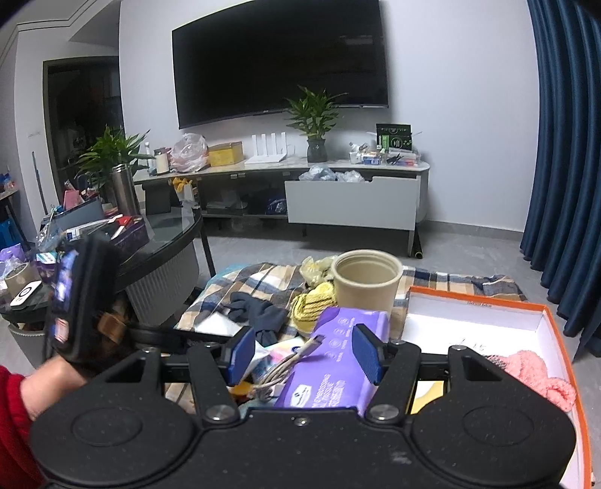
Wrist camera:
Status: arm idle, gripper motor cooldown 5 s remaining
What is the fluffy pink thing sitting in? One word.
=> Box
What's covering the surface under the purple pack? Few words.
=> A plaid cloth
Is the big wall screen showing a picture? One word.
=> No
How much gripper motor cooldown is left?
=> The gripper motor has 5 s of cooldown left.
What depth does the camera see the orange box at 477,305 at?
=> 1 foot
